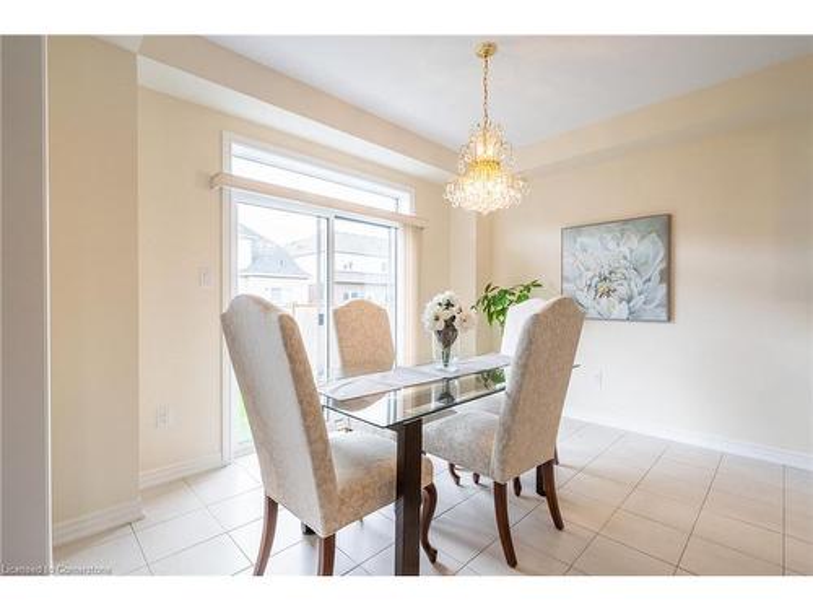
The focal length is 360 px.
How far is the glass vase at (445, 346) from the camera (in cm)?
212.3
